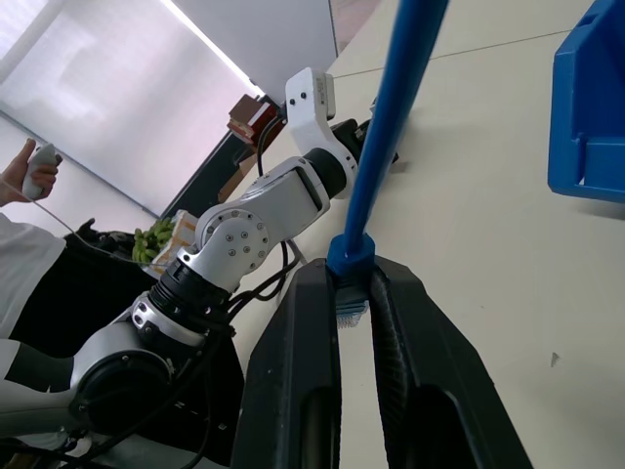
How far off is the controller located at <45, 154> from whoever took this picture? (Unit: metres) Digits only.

0.882

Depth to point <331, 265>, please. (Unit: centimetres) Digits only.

8.9

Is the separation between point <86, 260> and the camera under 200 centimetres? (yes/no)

yes

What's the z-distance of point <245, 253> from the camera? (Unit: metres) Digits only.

0.293

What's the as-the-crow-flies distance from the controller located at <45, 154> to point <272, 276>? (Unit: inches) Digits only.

31.0

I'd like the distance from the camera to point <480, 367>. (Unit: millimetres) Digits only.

63

